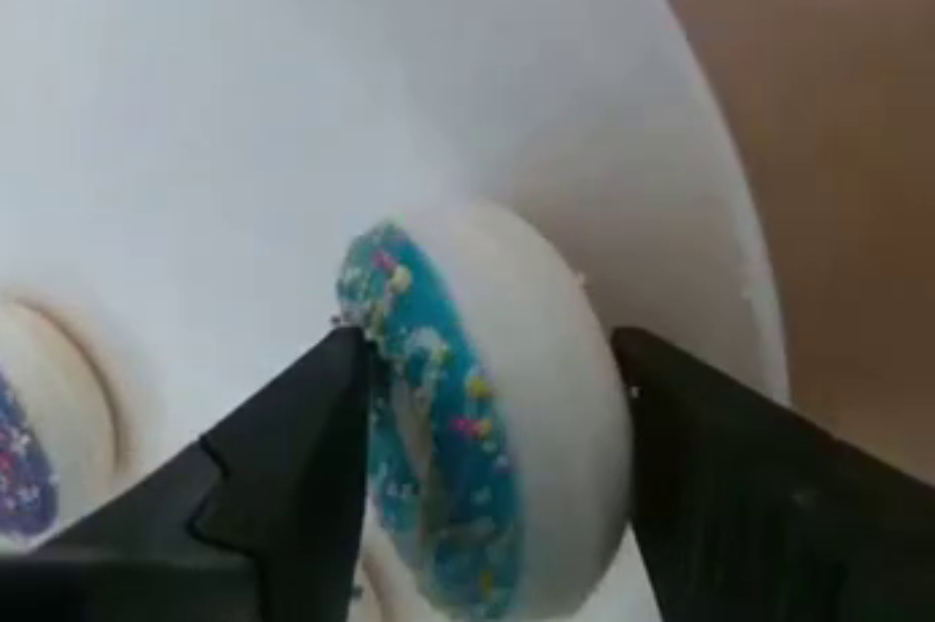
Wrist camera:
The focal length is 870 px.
From fingertips to the small teal donut near column 441, row 480, what's the distance (mm)? Number only. -> 21
Distance of the small teal-iced sprinkled donut near column 501, row 425 from the lens (mm)? Number only. -> 85
Where does the small teal-iced sprinkled donut near column 501, row 425 sit laterally compared with the fingertips (mm)? Number only. Use signs: + is left. -> 3
